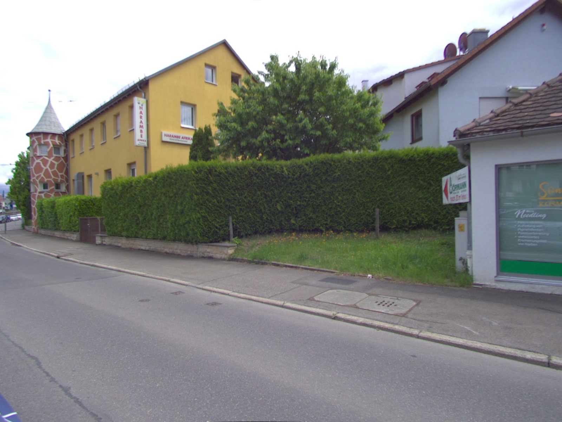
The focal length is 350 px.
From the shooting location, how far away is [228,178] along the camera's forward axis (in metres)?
10.7

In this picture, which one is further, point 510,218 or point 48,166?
point 48,166

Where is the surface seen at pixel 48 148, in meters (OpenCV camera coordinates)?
(-19.36, -5.07, 28.00)

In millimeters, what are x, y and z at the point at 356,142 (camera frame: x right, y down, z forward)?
(2525, -2232, 12024)

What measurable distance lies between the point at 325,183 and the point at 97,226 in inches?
502

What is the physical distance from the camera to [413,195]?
10764mm

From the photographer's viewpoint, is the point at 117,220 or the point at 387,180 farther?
the point at 117,220

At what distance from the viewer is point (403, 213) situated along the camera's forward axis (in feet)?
35.5

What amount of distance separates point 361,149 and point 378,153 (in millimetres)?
1652

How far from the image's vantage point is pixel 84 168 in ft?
86.3

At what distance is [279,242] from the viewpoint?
10644 millimetres

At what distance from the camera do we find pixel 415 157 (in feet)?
34.9

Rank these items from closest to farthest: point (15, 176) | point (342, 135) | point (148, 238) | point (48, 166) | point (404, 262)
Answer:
point (404, 262) < point (342, 135) < point (148, 238) < point (48, 166) < point (15, 176)

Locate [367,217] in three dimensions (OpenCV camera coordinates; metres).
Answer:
(2.63, 0.18, 10.83)

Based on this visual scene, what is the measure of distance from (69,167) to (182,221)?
2369cm

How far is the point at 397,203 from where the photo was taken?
35.4 feet

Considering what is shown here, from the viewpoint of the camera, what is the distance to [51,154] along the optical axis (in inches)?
1107

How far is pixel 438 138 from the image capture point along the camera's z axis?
1528 centimetres

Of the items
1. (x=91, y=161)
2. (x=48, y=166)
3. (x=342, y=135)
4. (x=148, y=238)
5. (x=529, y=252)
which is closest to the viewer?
(x=529, y=252)

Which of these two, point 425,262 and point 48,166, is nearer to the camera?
point 425,262

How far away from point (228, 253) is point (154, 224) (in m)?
4.04

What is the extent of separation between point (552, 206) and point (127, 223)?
44.5 ft

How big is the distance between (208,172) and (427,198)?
6647 mm
